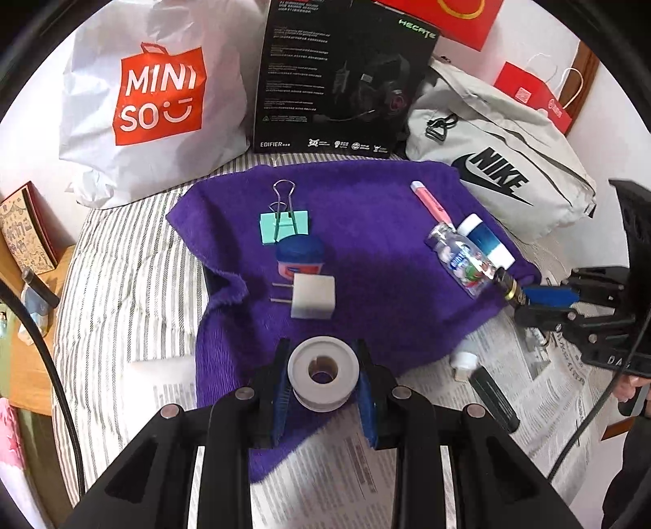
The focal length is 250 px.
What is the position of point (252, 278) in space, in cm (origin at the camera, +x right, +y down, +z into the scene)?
(-5.5, -0.4, 19.3)

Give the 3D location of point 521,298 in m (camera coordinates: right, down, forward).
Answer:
(0.155, 0.012, 0.149)

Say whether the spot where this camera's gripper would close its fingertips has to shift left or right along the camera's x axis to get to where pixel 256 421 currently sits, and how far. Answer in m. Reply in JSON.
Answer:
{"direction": "left", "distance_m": 0.021}

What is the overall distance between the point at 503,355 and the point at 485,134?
31.4 centimetres

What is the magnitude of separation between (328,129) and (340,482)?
375 millimetres

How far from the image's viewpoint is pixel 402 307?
0.671ft

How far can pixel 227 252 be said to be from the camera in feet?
0.606

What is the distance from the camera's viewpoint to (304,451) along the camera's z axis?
5.41 inches

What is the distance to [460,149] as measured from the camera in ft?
0.953

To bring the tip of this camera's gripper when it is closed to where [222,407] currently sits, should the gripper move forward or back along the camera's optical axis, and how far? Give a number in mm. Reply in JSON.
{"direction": "back", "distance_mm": 62}

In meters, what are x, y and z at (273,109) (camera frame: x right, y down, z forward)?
(-0.059, -0.209, 0.244)

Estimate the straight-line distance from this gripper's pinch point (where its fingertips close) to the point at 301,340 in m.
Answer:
0.047

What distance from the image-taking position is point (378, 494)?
0.124 metres

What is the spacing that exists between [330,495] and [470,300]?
0.712 feet

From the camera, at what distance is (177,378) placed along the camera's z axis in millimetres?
143

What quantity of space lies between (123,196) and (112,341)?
16.4 cm

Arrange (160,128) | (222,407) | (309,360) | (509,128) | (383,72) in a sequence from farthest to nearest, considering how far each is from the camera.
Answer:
(509,128), (383,72), (160,128), (309,360), (222,407)

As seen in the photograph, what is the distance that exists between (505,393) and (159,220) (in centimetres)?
39.2

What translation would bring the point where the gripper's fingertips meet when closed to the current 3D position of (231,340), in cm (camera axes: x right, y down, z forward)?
(-5.2, -0.1, 0.5)

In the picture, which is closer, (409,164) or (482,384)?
(482,384)

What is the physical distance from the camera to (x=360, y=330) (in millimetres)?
187

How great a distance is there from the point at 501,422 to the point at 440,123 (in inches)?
15.29

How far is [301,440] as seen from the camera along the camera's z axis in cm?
13.9

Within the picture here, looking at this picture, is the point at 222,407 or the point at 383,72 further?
the point at 383,72

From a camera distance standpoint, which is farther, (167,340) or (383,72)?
(383,72)

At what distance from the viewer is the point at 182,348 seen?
159 mm

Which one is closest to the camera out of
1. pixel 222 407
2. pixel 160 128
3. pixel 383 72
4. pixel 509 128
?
pixel 222 407
